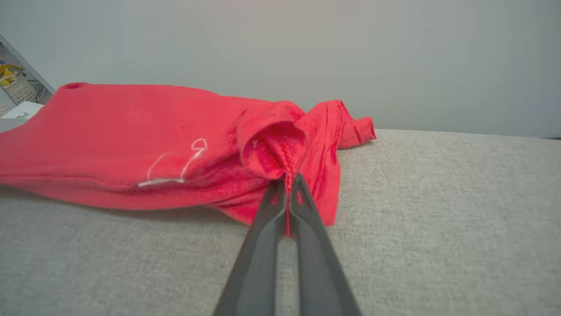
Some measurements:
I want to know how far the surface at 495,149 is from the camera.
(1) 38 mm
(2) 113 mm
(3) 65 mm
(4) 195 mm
(4) 195 mm
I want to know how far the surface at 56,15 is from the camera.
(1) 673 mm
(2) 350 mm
(2) 350 mm
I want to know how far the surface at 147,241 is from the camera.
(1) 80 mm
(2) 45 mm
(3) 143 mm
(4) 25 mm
(3) 143 mm
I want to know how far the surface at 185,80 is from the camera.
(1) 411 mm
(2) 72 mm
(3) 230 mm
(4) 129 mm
(1) 411 mm
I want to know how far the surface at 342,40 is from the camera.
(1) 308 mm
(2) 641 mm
(1) 308 mm
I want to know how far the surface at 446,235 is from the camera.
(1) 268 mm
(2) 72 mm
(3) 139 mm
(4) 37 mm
(3) 139 mm
